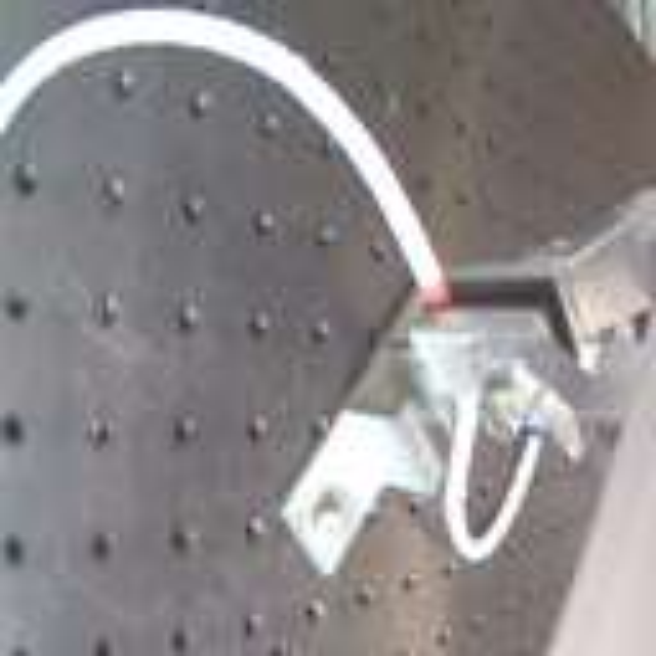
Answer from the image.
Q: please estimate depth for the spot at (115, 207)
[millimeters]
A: That's 140 millimeters.
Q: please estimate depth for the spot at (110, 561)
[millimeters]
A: That's 135 millimeters.
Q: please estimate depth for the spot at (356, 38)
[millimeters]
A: That's 191 millimeters.
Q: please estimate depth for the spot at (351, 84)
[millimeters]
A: That's 189 millimeters.
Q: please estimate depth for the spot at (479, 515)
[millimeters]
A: That's 233 millimeters.
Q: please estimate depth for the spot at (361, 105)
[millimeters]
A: That's 192 millimeters.
